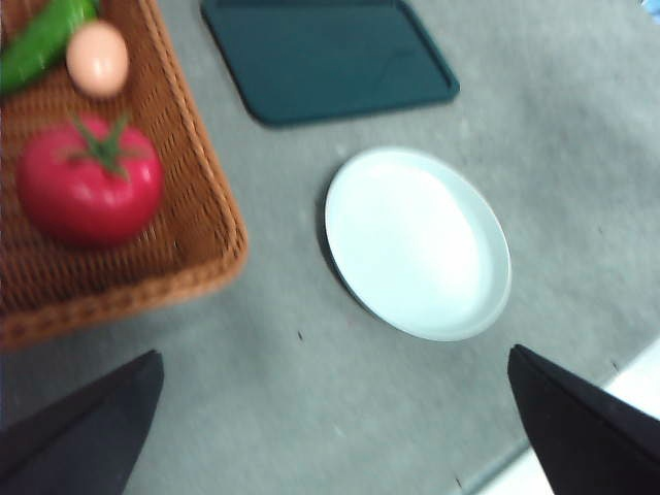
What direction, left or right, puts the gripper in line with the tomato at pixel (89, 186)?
left
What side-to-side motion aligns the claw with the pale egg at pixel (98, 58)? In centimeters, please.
17.6 centimeters to the left
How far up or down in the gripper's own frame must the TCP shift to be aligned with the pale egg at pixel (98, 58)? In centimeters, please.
8.1 centimeters up
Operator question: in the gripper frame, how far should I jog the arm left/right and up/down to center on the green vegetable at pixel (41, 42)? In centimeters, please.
21.8 centimeters to the left and 9.2 centimeters up
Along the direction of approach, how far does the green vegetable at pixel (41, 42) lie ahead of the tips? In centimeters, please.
26.8 centimeters
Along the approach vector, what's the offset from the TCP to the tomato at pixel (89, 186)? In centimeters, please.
15.7 centimeters
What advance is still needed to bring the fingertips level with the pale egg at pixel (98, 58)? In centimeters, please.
26.6 centimeters
